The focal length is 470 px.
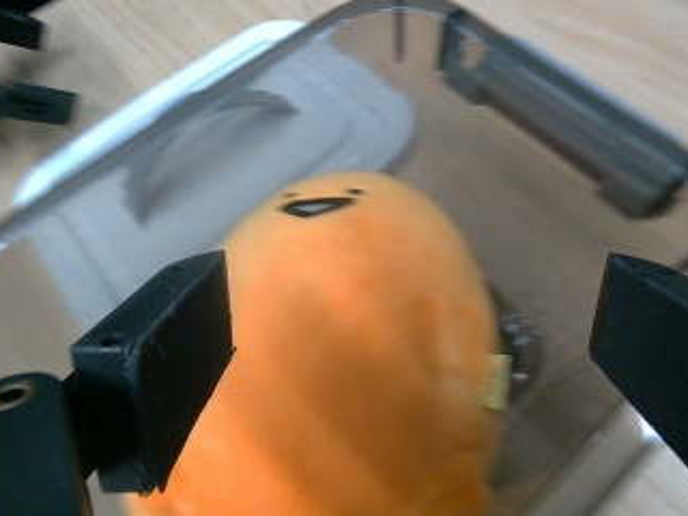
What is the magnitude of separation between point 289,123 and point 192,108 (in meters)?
0.075

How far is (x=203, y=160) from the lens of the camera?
0.318m

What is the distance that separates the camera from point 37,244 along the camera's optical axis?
12.05 inches

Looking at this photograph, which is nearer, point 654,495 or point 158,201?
point 654,495

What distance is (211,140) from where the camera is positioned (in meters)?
0.325

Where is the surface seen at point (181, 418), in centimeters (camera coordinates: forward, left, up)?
(7.7, 2.6, -2.6)

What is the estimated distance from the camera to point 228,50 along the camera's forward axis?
0.361 meters

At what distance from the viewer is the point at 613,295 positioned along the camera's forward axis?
90mm

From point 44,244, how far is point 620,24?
0.421 meters

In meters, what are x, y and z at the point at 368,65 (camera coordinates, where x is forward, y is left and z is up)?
(0.337, -0.018, 0.139)

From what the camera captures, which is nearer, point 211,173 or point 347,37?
point 211,173

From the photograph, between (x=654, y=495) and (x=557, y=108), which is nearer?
(x=654, y=495)

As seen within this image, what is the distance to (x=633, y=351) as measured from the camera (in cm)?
8.4

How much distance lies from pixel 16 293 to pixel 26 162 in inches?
4.14

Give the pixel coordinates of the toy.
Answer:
(362, 332)

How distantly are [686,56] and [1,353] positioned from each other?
0.469m

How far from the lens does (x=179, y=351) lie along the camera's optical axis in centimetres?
7.7

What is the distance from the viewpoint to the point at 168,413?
0.073 metres
